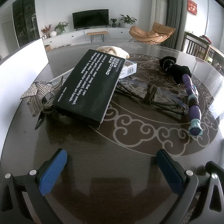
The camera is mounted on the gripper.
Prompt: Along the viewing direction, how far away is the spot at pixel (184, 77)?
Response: 14.3 cm from the camera.

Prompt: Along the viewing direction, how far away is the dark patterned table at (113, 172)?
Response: I'd estimate 10.1 cm.

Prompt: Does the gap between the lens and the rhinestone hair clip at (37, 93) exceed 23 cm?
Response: no

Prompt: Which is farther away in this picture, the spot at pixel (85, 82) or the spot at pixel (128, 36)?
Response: The spot at pixel (128, 36).

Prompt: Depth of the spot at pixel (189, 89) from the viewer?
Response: I'd estimate 12.6 cm.

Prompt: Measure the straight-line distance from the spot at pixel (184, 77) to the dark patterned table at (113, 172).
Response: I get 17.9 cm.

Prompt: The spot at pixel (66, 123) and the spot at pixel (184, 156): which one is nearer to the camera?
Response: Going with the spot at pixel (184, 156).

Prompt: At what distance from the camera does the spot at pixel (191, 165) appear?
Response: Close to 9.8 cm.

